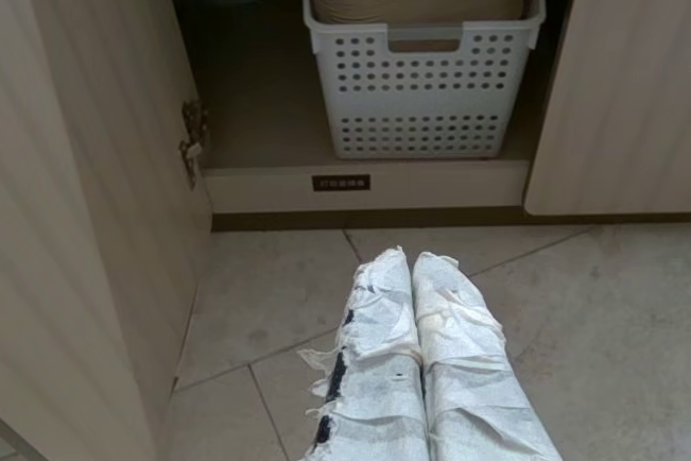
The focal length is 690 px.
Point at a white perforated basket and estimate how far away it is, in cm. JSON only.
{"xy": [419, 102], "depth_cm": 81.5}
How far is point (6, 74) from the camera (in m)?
0.436
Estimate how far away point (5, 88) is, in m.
0.436
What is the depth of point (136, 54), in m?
0.627
